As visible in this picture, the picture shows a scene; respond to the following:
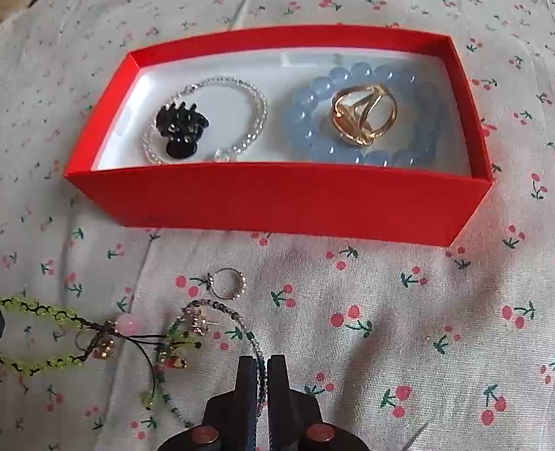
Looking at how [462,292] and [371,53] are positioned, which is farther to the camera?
[371,53]

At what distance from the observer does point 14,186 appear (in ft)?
0.756

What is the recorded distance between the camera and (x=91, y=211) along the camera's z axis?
0.195 m

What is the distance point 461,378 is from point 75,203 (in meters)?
0.243

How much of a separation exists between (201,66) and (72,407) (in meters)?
0.204

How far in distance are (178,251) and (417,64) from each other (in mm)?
158

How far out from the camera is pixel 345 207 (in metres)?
0.136

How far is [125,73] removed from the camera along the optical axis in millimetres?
176

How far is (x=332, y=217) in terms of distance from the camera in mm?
144

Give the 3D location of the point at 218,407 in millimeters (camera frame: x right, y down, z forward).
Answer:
(-16, 51, 85)

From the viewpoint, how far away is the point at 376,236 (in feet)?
0.503

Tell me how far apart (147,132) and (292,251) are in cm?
9.9

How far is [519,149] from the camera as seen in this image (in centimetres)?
16.1

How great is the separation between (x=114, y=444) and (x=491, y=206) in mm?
226

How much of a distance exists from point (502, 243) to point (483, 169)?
0.178 ft

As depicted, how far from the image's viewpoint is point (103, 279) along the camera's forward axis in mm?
173

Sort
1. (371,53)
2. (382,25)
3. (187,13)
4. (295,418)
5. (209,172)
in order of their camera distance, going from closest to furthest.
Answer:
(295,418) < (209,172) < (371,53) < (382,25) < (187,13)

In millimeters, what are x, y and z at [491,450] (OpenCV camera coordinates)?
(93, 90, 100)

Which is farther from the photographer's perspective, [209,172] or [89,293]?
[89,293]

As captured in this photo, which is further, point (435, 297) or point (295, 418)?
point (435, 297)

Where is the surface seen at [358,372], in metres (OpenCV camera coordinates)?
(0.035, 0.061, 0.133)

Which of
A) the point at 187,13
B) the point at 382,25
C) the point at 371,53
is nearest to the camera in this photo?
the point at 371,53

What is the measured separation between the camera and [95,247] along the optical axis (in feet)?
0.603
